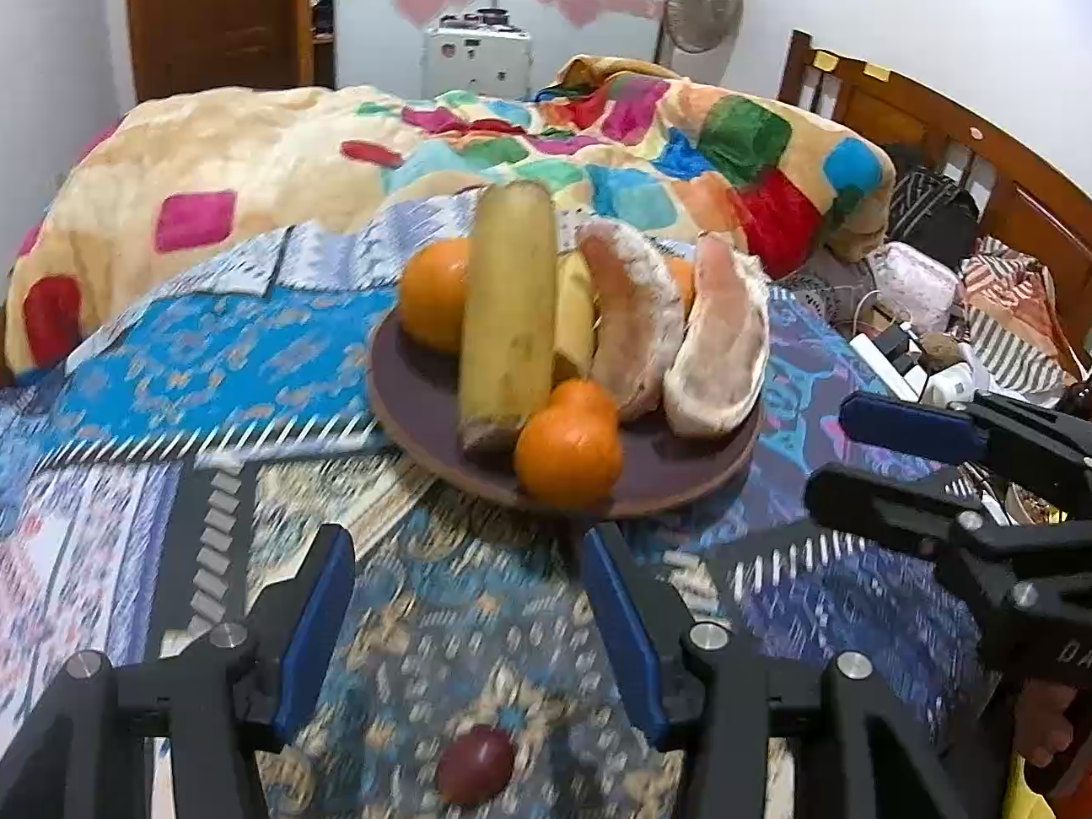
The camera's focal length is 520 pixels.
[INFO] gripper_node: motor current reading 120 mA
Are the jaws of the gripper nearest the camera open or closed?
They are open.

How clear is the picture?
The room is well lit, but the picture is somewhat soft and smeared, especially on the patterned fabric.

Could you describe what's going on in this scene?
A gripper with blue-padded jaws is held over a bed covered in patterned fabric, facing a dark plate of orange, yellow and pinkish fruit-like items. A small dark red oval item lies on the fabric between the jaws, and a second similar gripper reaches in from the right. Behind them are a bunched-up colourful blanket, a wooden headboard and a fan.

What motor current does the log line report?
The log line reports a motor current of 120 mA.

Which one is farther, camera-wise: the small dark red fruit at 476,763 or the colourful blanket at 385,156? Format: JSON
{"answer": "colourful blanket"}

